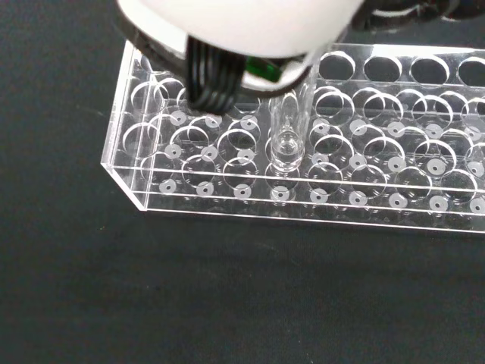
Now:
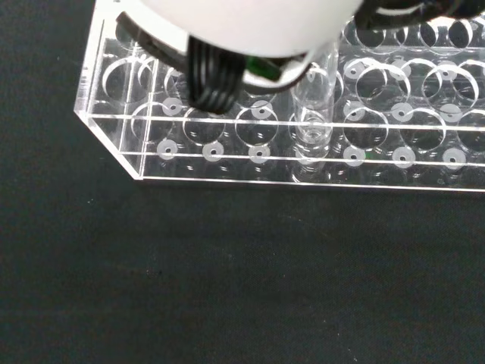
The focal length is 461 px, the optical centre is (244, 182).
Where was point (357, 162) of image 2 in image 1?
[321, 202]
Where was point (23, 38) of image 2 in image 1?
[47, 87]
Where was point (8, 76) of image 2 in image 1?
[35, 119]
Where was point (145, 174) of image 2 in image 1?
[148, 206]
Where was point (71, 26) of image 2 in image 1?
[89, 78]
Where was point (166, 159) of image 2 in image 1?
[166, 195]
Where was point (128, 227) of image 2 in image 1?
[132, 250]
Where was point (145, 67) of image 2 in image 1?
[151, 119]
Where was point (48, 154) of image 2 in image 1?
[67, 186]
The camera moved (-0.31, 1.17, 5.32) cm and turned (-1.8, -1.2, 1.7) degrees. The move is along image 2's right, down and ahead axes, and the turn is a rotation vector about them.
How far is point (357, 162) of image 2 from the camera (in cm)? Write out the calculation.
Match in image 1: (321, 202)
Lens distortion: small
Without the rotation = (321, 202) rotated by (1.8, 1.2, -1.7) degrees = (331, 185)
Shift in x = 331 - 357 = -26 px
Pixels from centre = 331 - 244 = 87 px
Depth = (focal length × move right - pixels from centre × move ahead) / shift = (461 × (-0.31) - 87 × 5.32) / (-26) = (-142.91 - 462.84) / (-26) = -605.75 / (-26) = 23.3 cm
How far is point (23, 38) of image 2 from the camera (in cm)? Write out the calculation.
Match in image 1: (47, 87)
Lens distortion: small
Without the rotation = (47, 87) rotated by (1.8, 1.2, -1.7) degrees = (54, 78)
Shift in y = 78 - 38 = 40 px
Pixels from centre = 78 - 182 = -104 px
Depth = (focal length × move down - pixels from centre × move ahead) / shift = (461 × 1.17 - (-104) × 5.32) / 40 = (539.37 - (-553.28)) / 40 = 1092.65 / 40 = 27.3 cm
